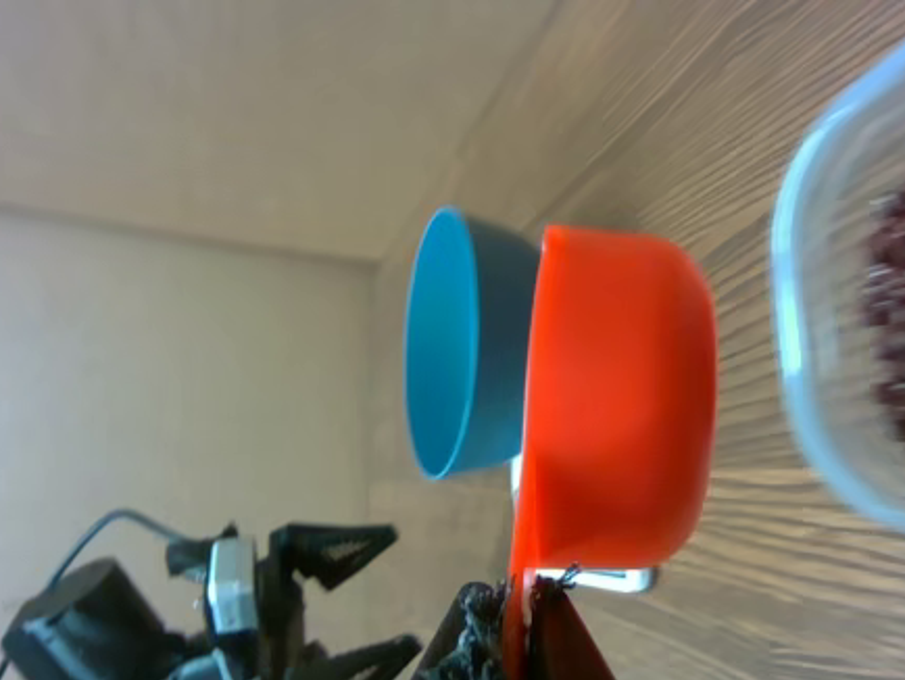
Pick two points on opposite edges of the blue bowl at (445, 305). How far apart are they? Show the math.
Physical span ≈ 13.9 cm
Edge pixels: (454, 472), (479, 221)
Apparent span = sqrt((479 - 454)^2 + (472 - 221)^2) = 252 px
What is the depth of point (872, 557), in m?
0.244
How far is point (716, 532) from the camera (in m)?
0.323
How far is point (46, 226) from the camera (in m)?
0.946
